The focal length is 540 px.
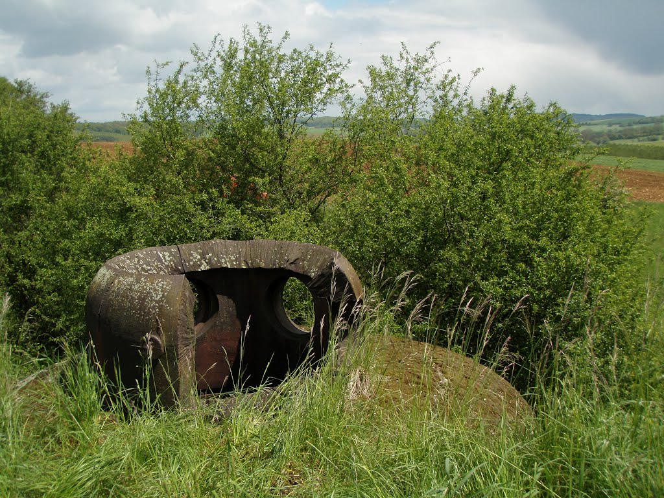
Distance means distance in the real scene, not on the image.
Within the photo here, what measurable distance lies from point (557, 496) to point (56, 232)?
34.6 feet

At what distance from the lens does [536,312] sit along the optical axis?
573 centimetres

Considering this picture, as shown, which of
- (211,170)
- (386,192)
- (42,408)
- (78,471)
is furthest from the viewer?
(211,170)

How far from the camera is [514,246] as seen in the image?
6145 millimetres

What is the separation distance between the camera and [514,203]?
247 inches

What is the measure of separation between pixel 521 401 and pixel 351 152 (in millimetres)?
6831

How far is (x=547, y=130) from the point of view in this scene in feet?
27.8

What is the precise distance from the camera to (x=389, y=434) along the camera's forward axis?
285 cm

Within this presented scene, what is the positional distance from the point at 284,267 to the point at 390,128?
207 inches

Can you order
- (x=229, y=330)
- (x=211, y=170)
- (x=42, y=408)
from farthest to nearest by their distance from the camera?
1. (x=211, y=170)
2. (x=229, y=330)
3. (x=42, y=408)

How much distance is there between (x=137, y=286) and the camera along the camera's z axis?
142 inches

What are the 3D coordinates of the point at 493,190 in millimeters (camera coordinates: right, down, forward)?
(1949, -707, 6562)

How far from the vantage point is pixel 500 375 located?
4371mm

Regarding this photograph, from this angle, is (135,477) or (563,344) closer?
(135,477)

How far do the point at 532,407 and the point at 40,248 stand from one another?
10270 millimetres

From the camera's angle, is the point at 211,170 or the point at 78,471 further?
the point at 211,170

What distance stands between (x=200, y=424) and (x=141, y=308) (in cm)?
93

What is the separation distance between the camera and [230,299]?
5.44m

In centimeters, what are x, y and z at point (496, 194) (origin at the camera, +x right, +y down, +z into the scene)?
(204, -68, 676)

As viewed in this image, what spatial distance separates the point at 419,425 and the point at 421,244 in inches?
161

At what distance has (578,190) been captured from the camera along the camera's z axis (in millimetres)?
7184

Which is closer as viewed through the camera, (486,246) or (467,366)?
(467,366)

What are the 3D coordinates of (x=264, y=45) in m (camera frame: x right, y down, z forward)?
(-1.23, -3.71, 9.91)
